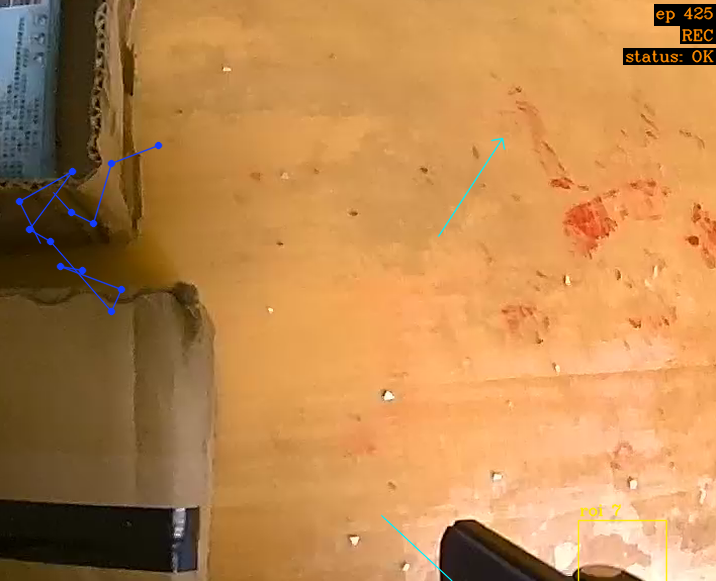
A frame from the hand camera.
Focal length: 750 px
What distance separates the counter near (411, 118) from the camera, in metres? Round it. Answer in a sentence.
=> The image puts the counter near (411, 118) at a depth of 0.30m.
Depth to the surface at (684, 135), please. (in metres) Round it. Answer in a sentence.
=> Along the camera's viewing axis, the surface at (684, 135) is 0.31m out.
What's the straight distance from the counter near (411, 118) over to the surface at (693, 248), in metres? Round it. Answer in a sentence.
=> The real-world distance between the counter near (411, 118) and the surface at (693, 248) is approximately 0.13m.
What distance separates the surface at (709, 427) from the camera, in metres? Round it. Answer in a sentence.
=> The distance from the camera to the surface at (709, 427) is 0.30m.
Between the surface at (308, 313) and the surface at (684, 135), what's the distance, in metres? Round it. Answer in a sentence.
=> The segment joining the surface at (308, 313) and the surface at (684, 135) has a length of 0.19m.
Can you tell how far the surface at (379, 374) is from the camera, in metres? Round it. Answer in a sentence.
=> The depth at the surface at (379, 374) is 0.28m.
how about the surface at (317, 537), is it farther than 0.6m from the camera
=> no
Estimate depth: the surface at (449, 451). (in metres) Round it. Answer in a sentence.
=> The z-distance from the camera to the surface at (449, 451) is 0.28m.
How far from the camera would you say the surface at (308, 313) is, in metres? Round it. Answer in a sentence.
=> The surface at (308, 313) sits 0.28m from the camera.
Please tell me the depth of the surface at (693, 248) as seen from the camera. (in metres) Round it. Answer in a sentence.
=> The surface at (693, 248) sits 0.31m from the camera.
